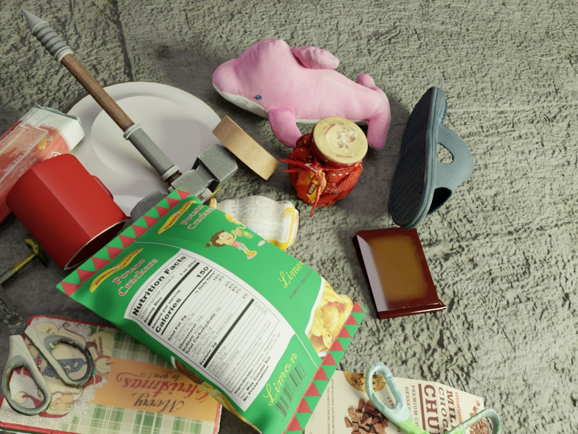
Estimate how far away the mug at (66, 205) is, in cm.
61.6
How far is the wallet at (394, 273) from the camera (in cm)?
69.5
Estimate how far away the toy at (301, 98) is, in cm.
76.7
